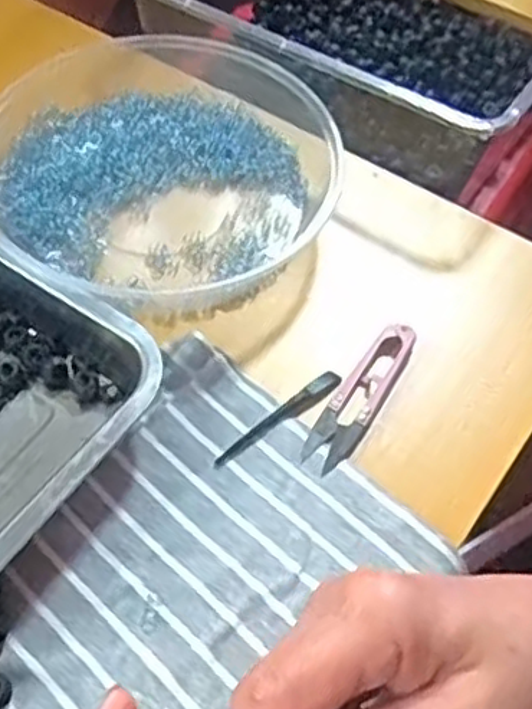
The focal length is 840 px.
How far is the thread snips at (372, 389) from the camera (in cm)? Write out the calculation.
Edge pixels: (413, 329), (321, 474)
True size across the line of sight ≈ 9.3 cm
Size in the image = √((413 - 321)² + (474 - 329)²) = 172 px
Depth = focal length · true size / size in the image = 840 · 9.3 / 172 = 45.4 cm
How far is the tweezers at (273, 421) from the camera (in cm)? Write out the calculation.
Edge pixels: (215, 467), (338, 375)
True size across the line of sight ≈ 8.3 cm
Size in the image = √((338 - 215)² + (467 - 375)²) = 154 px
Depth = focal length · true size / size in the image = 840 · 8.3 / 154 = 45.3 cm
